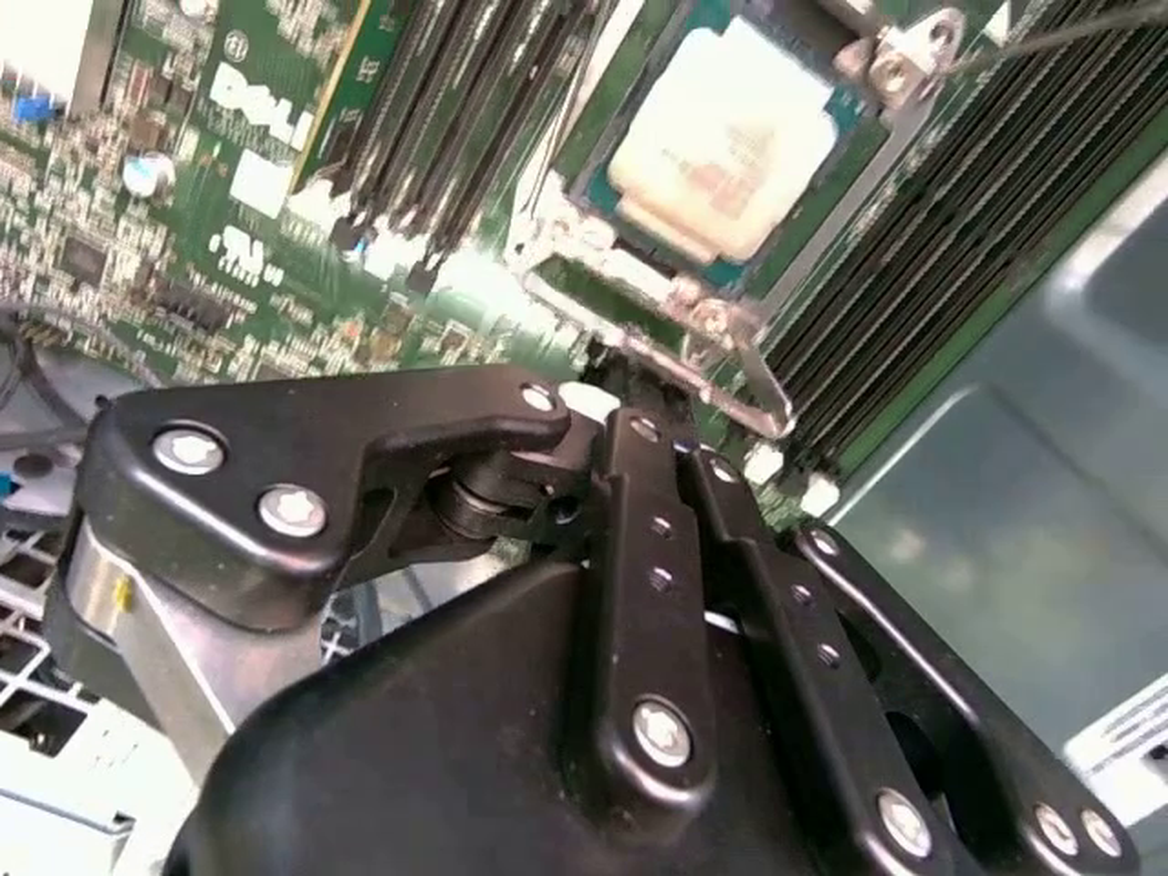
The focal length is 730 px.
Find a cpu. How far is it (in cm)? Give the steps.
Location: (730, 135)
Opposite edges: (649, 94), (801, 195)
Size in the image = sqrt((801 - 649)^2 + (195 - 94)^2) = 182 px
True size: about 4.4 cm
Depth = focal length * true size / size in the image = 730 * 4.4 / 182 = 17.6 cm
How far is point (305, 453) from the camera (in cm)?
8.0
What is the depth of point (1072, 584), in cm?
14.3
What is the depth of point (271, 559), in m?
0.066
